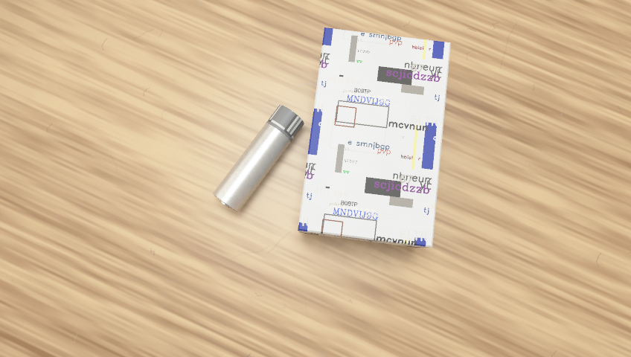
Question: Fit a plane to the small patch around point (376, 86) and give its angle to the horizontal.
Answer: 0°

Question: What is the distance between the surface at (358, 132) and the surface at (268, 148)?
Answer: 54 millimetres

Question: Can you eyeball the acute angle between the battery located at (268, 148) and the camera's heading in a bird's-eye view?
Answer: 35°

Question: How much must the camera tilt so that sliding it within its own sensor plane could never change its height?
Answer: 8°

